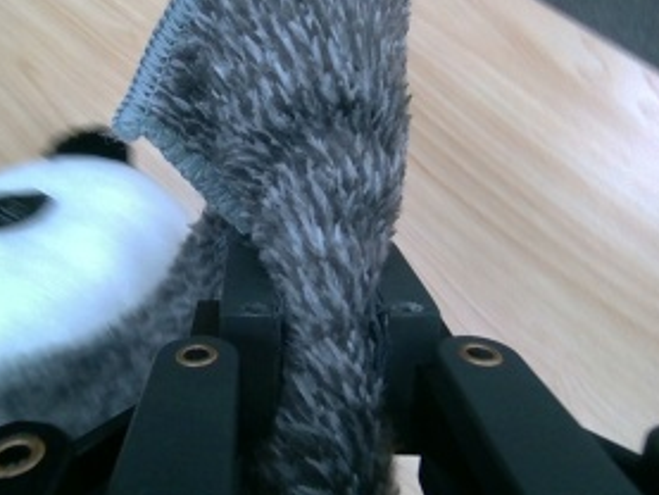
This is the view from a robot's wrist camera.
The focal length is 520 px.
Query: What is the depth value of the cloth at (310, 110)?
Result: The cloth at (310, 110) sits about 9cm away.
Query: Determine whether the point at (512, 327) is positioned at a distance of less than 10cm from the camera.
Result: no
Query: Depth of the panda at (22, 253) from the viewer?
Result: Roughly 16cm.
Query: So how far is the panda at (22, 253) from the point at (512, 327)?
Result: Somewhere around 22cm.
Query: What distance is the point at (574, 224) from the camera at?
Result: The depth is 28cm.
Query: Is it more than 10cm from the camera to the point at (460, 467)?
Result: no
